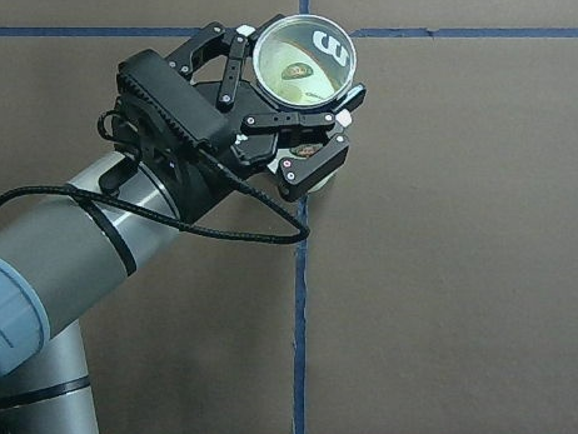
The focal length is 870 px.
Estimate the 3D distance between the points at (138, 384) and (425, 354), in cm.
25.7
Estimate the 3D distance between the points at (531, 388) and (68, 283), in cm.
43.6
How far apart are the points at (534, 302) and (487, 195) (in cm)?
10.8
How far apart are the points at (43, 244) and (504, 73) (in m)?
0.514
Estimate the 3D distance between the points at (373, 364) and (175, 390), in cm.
17.6
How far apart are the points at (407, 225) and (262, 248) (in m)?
0.138
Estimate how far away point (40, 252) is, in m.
0.539
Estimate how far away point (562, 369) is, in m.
0.786
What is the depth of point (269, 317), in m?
0.794
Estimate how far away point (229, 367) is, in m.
0.781
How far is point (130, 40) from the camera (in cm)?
89.4
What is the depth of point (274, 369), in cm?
78.2
